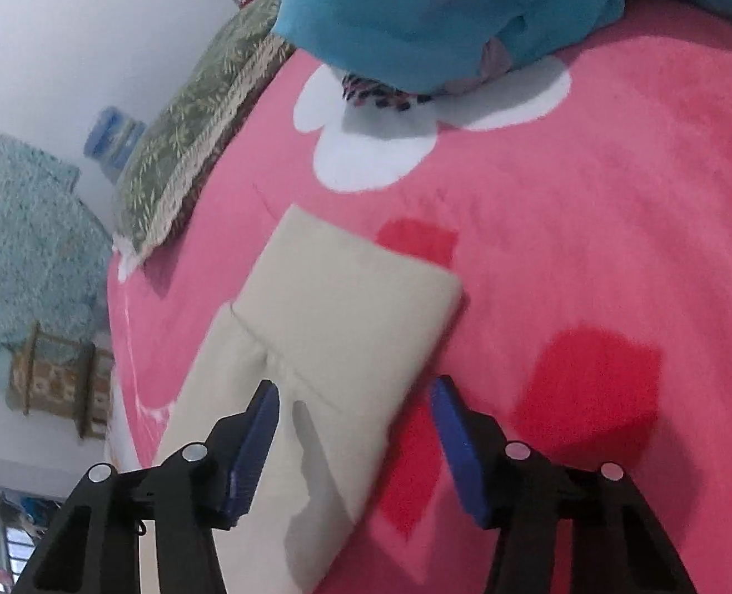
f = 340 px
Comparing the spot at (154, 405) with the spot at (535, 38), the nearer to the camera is the spot at (535, 38).
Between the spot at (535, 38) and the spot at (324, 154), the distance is 144 millimeters.
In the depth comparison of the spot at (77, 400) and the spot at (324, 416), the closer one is the spot at (324, 416).
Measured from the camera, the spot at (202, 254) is 253 millimeters away.
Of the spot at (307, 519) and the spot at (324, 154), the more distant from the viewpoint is the spot at (324, 154).
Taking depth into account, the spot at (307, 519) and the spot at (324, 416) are 44 millimeters apart.
